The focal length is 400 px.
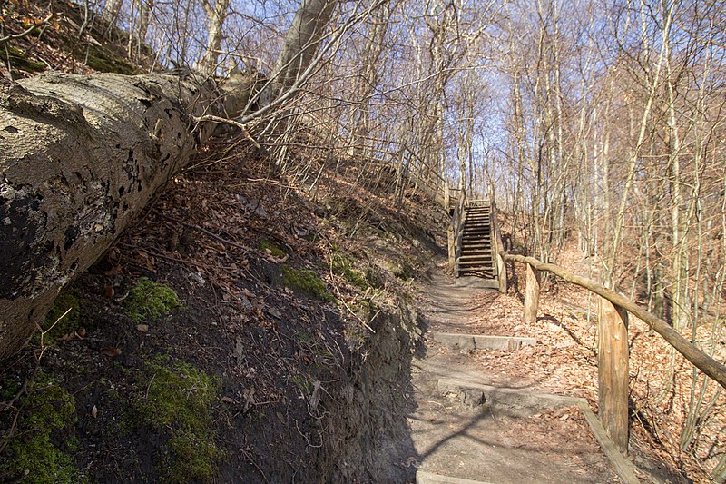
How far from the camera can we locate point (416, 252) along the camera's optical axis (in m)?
10.9

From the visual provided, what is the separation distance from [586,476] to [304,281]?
2.89 m

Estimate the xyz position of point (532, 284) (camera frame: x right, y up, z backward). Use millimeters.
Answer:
(2714, -684, -6426)

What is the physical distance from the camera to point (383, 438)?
3557 millimetres

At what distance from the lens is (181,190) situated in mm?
3516

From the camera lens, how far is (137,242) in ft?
8.82

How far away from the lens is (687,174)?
5.36 m

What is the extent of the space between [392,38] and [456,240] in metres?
5.92

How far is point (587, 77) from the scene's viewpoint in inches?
642

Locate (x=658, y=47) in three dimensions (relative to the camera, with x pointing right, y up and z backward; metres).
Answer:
(4.94, 3.25, -6.71)

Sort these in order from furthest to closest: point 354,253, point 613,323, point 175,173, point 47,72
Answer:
point 354,253
point 613,323
point 175,173
point 47,72

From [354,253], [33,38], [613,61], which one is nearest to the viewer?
[33,38]

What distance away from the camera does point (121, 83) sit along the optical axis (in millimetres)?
2453

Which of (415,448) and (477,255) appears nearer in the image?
(415,448)

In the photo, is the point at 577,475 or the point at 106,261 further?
the point at 577,475

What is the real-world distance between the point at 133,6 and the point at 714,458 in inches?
332

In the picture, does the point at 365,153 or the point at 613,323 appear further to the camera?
the point at 365,153

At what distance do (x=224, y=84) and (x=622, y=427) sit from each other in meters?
5.26

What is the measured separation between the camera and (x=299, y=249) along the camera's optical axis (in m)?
4.63

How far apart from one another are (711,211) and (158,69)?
990 centimetres

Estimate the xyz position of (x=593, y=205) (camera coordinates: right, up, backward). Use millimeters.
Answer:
(9328, 1472, -16250)

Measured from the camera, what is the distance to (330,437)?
9.13 ft

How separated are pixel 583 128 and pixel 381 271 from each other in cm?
1174
